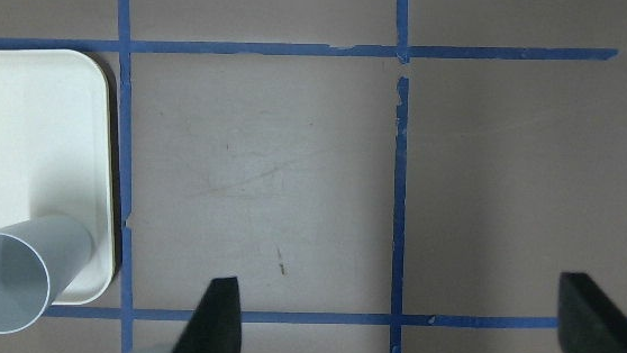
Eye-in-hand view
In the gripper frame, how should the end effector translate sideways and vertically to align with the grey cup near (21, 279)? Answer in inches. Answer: 11.5 inches to the left, 4.8 inches down.
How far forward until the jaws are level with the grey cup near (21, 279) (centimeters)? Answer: Around 25.7 centimeters.
